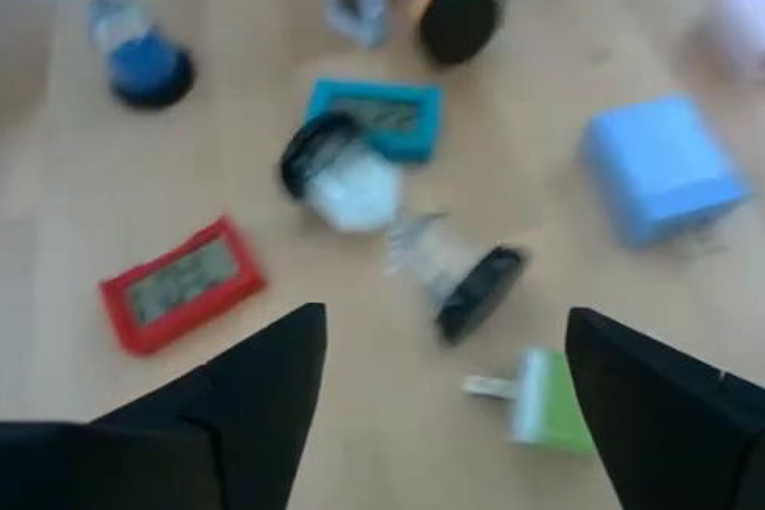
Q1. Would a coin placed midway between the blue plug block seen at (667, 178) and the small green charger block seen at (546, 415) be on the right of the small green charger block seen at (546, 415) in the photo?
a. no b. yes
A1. b

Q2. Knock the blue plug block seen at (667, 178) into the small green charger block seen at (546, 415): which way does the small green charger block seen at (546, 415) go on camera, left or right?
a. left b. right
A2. a

